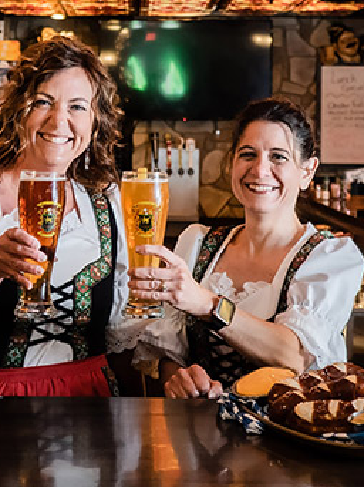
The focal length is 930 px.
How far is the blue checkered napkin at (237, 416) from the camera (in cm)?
137.9
